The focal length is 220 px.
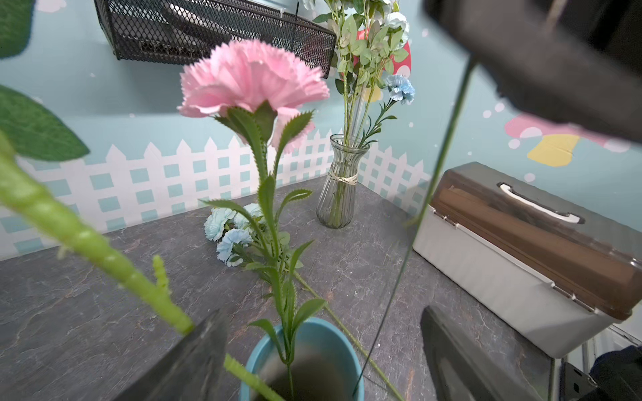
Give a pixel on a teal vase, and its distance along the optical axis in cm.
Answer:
(346, 346), 14.7 cm

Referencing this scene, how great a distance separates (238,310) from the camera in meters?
0.375

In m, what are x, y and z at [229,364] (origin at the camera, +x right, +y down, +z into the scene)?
(-0.045, 0.076, 0.107)

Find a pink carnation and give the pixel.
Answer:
(249, 77)

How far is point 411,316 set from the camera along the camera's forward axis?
42.8 centimetres

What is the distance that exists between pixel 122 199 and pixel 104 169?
7.1 centimetres

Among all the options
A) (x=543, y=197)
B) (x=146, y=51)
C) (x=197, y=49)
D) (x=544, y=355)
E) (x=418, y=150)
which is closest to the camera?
(x=146, y=51)

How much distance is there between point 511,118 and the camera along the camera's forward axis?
548 mm

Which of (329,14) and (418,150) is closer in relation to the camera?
(329,14)

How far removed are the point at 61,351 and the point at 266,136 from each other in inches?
16.47

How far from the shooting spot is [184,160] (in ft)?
1.769

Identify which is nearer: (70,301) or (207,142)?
(70,301)

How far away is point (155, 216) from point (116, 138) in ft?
0.613

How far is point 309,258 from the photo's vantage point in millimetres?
500

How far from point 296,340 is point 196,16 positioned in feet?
1.291

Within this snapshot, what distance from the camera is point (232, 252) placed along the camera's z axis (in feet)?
1.460

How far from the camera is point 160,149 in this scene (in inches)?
19.53

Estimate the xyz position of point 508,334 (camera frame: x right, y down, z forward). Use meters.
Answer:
(0.356, 0.254, 0.434)

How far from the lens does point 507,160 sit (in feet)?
1.874
